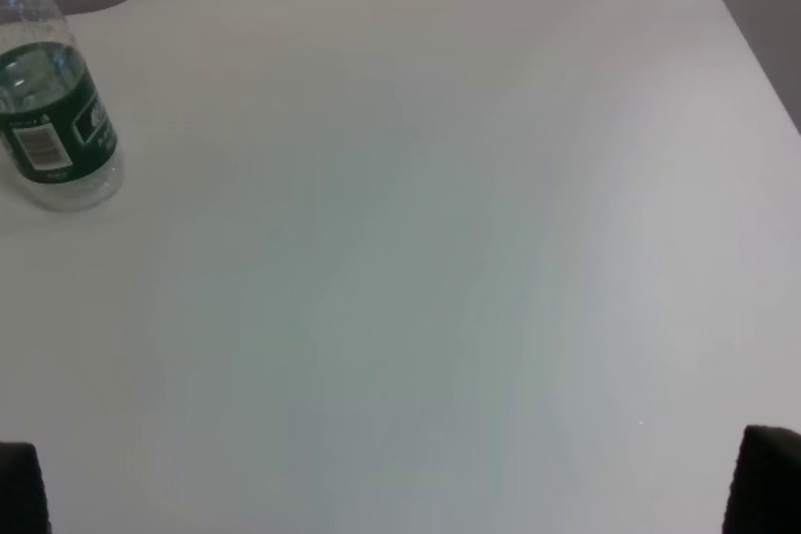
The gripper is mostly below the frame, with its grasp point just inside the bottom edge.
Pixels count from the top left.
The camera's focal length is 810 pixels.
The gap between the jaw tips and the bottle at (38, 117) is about 354 millimeters.
